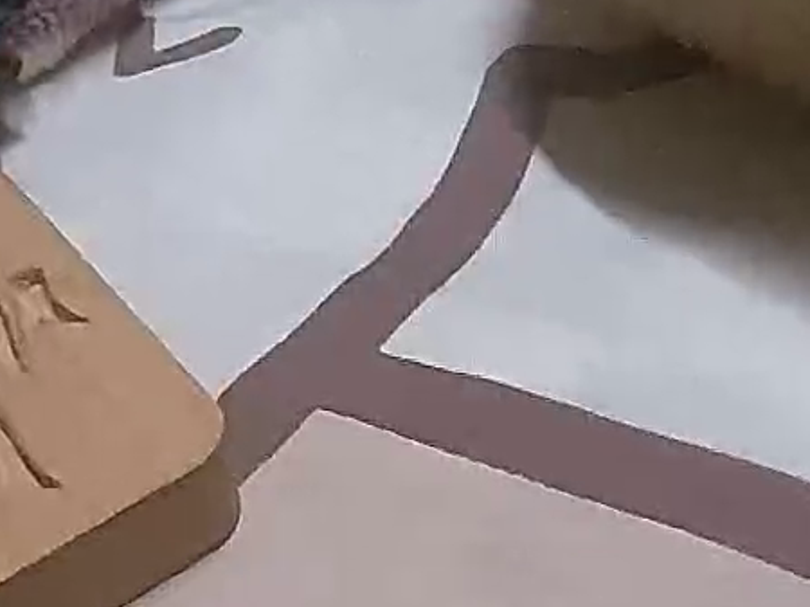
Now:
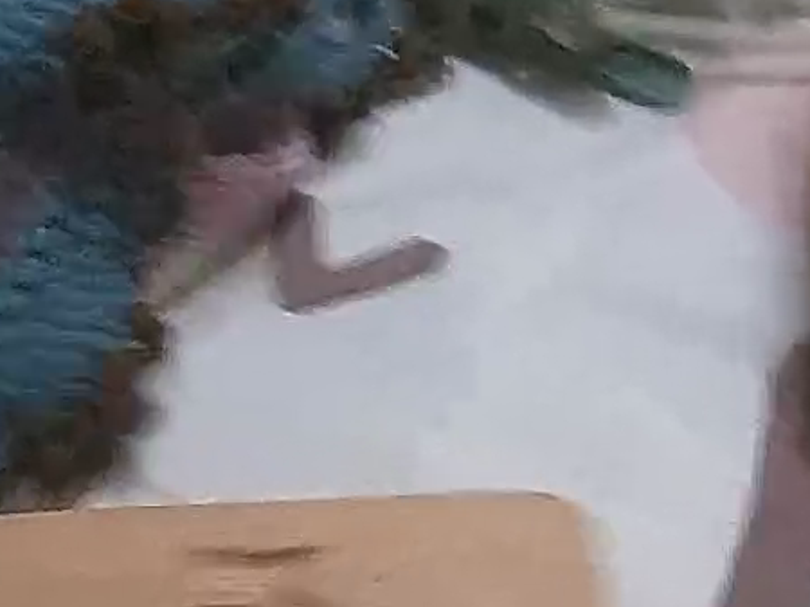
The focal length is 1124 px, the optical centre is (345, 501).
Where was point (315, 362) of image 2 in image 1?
[132, 102]
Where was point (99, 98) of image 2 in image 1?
out of view
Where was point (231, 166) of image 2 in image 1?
out of view
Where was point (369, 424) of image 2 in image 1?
[168, 127]
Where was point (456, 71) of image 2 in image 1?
out of view
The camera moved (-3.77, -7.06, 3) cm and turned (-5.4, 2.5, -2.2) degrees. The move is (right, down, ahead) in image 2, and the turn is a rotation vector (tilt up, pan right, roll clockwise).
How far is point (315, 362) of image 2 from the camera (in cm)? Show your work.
Same point in image 1: (132, 102)
Lens distortion: too large to triangulate
Depth ~ 14.7 cm
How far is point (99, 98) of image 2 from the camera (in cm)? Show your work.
Same point in image 1: out of view, so can't triangulate
Depth ~ 12.1 cm
